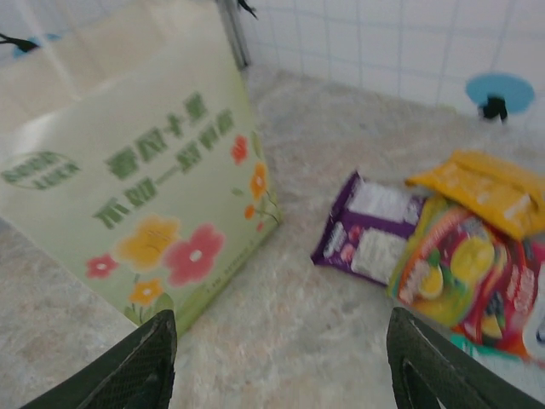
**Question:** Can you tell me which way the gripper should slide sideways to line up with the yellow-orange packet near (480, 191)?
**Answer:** right

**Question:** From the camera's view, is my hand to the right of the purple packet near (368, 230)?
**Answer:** No.

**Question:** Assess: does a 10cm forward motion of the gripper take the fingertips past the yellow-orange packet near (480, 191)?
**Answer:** No.

